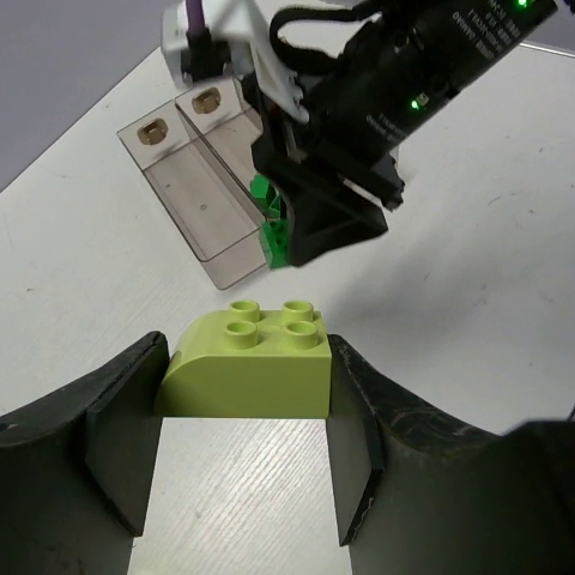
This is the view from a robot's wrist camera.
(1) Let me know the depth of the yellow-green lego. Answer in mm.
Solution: About 119 mm
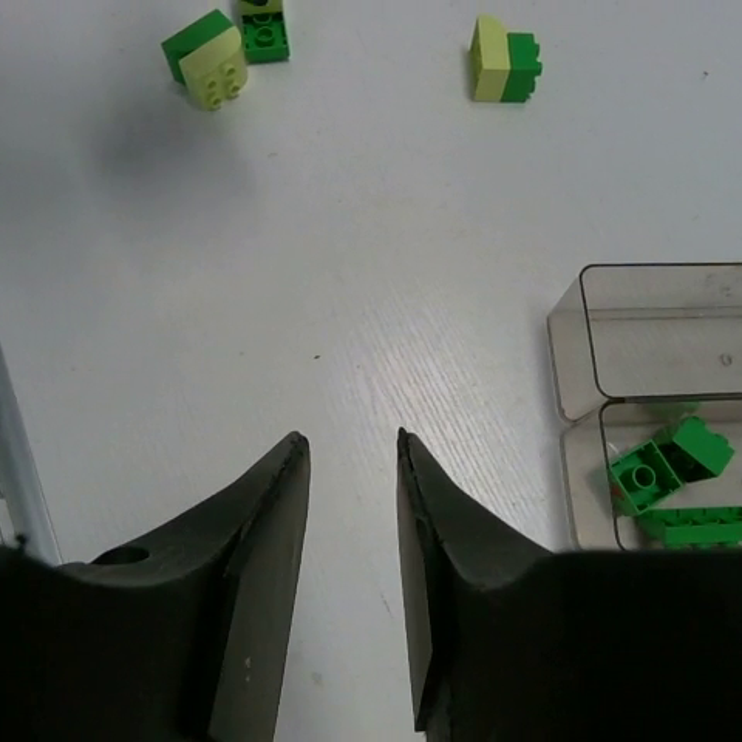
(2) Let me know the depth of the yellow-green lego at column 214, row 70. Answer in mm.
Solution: About 398 mm
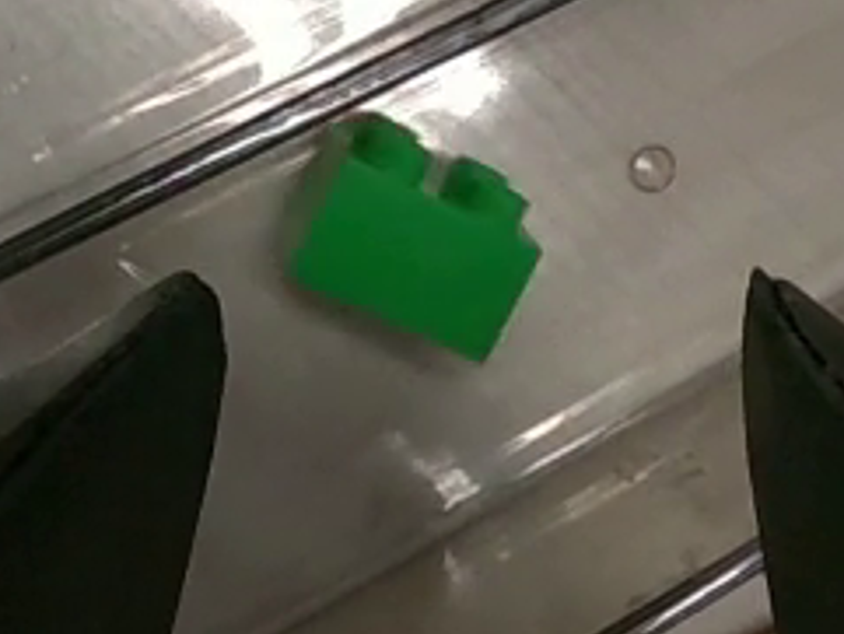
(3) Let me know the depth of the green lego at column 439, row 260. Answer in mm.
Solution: About 195 mm
